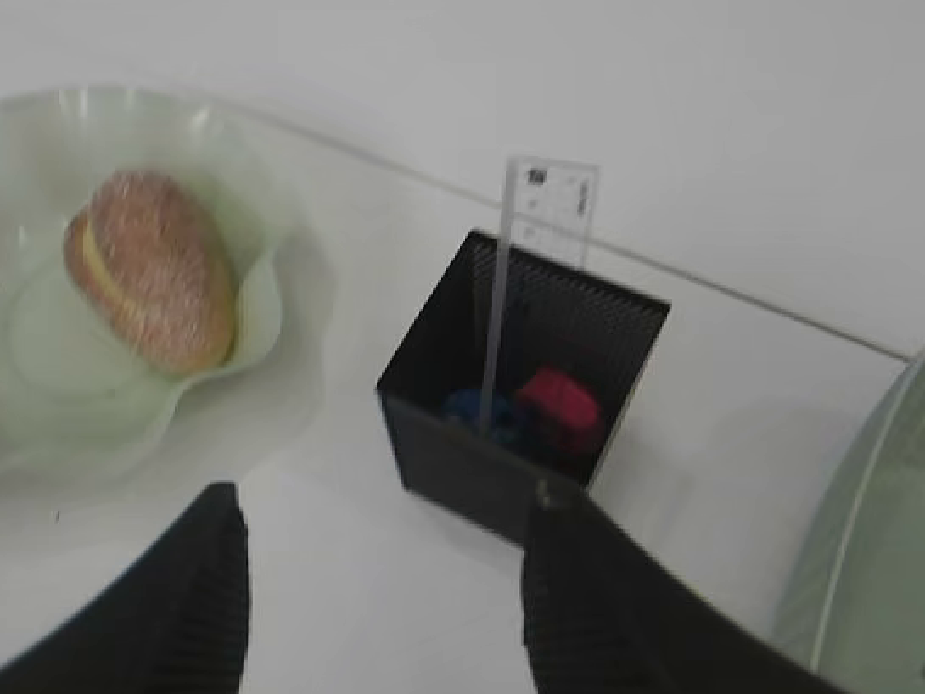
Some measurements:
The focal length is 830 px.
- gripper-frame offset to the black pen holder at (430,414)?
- 1.7 cm to the right, 5.9 cm down, 12.6 cm forward
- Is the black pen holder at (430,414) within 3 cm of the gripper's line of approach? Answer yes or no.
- no
